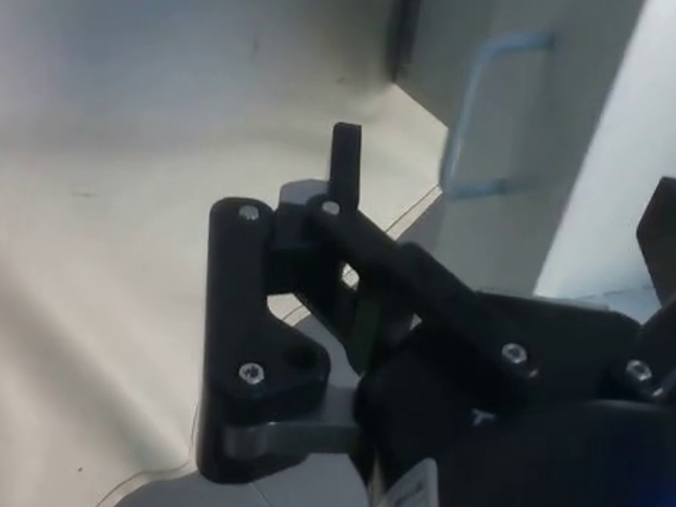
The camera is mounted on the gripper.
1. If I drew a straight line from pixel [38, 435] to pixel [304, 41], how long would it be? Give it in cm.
I get 33.1 cm.
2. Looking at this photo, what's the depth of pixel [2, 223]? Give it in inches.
It's 19.5 in away.
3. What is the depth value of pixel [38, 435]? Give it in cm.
Looks like 62.9 cm.
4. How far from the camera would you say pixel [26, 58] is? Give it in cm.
44.4 cm, roughly.
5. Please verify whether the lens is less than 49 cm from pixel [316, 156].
No.
